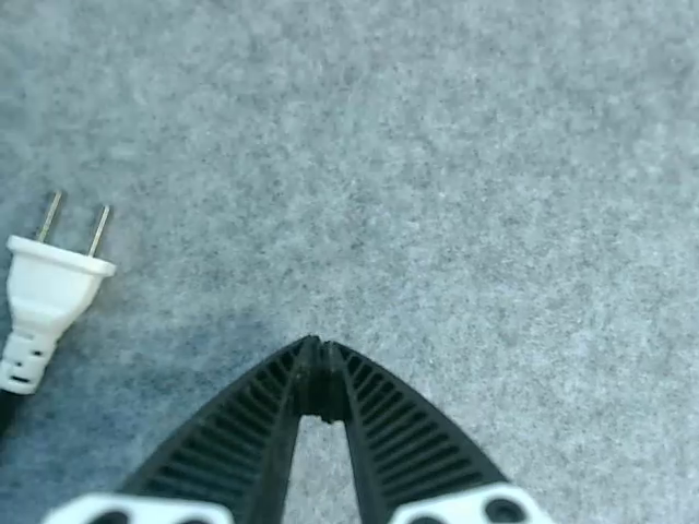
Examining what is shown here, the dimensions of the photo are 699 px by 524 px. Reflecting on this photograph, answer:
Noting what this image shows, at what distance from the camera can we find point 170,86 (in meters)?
0.153

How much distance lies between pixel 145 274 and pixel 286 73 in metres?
0.076

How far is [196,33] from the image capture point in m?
0.157

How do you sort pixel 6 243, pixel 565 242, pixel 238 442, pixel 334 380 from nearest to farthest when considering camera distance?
pixel 238 442
pixel 334 380
pixel 6 243
pixel 565 242

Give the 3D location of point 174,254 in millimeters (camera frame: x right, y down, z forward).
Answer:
(-55, -2, 143)

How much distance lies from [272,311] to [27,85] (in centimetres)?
10.0

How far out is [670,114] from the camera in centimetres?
17.7

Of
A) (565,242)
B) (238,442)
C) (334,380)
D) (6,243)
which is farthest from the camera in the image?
(565,242)

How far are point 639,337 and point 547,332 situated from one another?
0.031 meters

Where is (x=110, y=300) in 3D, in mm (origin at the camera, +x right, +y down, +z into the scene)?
(-70, 11, 138)

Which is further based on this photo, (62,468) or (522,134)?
(522,134)

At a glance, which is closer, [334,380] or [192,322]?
[334,380]

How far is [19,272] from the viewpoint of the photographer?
12.7cm

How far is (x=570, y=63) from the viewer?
0.573ft

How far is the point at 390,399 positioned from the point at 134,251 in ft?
0.285

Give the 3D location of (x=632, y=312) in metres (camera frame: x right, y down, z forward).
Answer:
(0.087, 0.016, 0.159)

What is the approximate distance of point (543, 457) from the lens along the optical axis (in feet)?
0.479

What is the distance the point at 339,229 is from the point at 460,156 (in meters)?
0.047

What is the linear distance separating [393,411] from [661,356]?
0.350 ft

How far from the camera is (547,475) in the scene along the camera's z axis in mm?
145

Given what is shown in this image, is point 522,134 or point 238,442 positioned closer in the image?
point 238,442

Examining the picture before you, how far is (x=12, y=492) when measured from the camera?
4.93 inches

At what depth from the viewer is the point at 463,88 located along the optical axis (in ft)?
0.547
